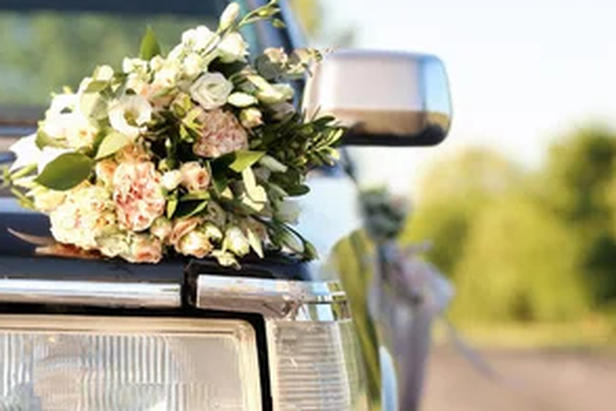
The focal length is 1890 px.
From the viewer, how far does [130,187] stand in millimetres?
2153

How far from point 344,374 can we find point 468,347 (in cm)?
268

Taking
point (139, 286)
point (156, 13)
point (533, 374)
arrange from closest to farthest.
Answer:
point (139, 286)
point (156, 13)
point (533, 374)

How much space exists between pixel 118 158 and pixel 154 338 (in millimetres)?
250

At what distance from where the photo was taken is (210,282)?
6.79ft

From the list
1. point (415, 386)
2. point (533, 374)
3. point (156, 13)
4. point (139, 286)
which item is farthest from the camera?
point (533, 374)

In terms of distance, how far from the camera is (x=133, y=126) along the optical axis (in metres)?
2.21

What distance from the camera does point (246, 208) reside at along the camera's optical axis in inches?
85.3

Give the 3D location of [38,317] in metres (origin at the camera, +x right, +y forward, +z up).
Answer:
(-0.29, 2.07, -0.12)

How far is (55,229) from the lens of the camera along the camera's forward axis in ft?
6.99

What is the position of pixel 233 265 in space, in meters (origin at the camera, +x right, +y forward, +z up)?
(-0.08, 2.09, -0.07)

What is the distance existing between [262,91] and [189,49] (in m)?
0.11

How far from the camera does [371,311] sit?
2.77 meters

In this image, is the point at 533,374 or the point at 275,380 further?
the point at 533,374

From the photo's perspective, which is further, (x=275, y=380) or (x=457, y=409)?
(x=457, y=409)

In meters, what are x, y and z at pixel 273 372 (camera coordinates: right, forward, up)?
(-0.04, 2.09, -0.18)

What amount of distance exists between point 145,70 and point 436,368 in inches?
2196

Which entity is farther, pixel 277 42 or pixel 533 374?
pixel 533 374

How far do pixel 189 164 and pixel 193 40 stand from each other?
0.66 feet

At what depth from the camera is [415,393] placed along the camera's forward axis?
451cm

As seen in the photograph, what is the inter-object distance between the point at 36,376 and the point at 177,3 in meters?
1.74

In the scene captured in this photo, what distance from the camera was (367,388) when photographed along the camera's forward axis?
7.75 feet

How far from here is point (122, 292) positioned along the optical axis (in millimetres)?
2058
